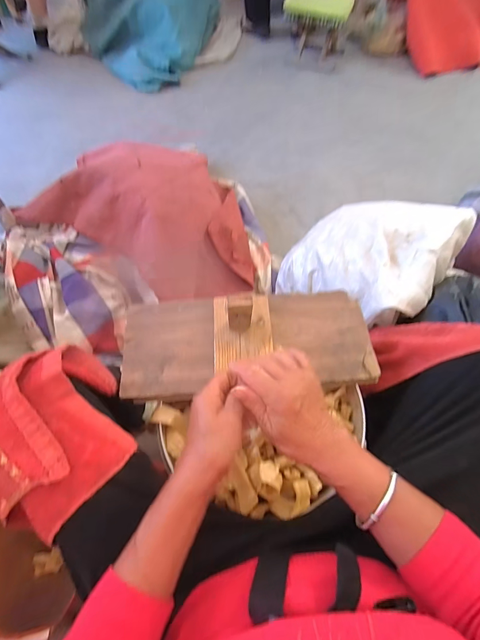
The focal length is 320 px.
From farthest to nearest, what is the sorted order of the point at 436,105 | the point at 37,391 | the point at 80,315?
the point at 436,105
the point at 80,315
the point at 37,391

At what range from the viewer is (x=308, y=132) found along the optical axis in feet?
3.955

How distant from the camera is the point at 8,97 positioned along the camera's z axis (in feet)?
4.359

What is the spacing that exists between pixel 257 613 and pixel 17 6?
253.7 cm

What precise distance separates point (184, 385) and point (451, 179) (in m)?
1.230

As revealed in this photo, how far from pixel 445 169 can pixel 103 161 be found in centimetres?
116.7

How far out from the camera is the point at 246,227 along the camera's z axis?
96.5cm

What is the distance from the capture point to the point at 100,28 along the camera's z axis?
143.3cm

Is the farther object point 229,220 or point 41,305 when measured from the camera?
point 229,220

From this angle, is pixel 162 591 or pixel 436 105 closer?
pixel 162 591

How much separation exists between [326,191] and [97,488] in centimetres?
106.2

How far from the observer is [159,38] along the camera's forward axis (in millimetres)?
1374

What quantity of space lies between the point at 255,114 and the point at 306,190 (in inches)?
17.09

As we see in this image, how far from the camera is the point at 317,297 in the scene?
0.551 metres

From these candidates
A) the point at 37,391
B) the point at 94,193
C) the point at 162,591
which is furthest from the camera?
the point at 94,193

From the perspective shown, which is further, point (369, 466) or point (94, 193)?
point (94, 193)

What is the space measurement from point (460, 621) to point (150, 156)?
98.5 cm

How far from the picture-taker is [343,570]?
0.300 metres

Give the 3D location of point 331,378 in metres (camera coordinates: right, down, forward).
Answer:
(0.137, 0.087, 0.492)

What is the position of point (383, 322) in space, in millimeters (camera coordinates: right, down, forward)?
(302, 4, 686)

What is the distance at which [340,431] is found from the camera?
0.352 meters

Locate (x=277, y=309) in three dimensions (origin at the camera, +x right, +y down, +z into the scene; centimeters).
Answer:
(6.1, -1.9, 53.8)

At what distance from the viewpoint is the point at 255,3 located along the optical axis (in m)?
1.500
